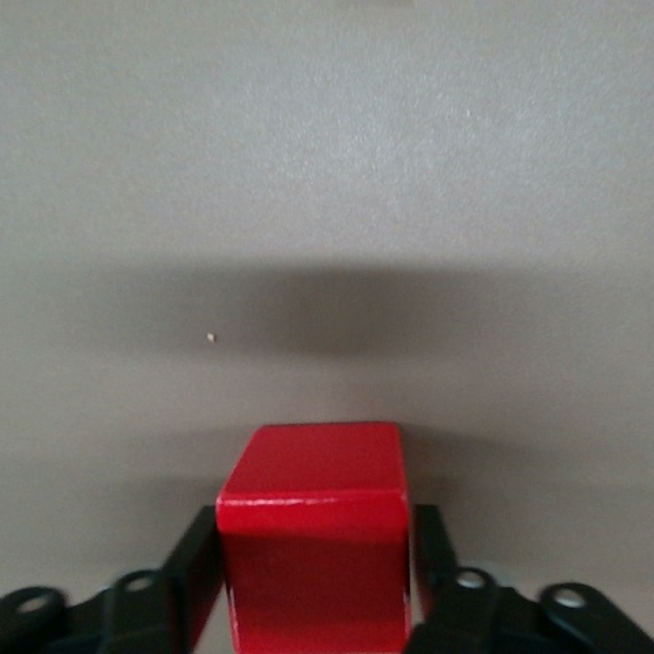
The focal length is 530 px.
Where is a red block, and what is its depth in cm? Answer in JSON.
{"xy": [312, 503], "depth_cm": 13.5}
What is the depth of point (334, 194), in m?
0.16
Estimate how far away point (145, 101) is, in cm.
15.8
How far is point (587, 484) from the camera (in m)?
0.18
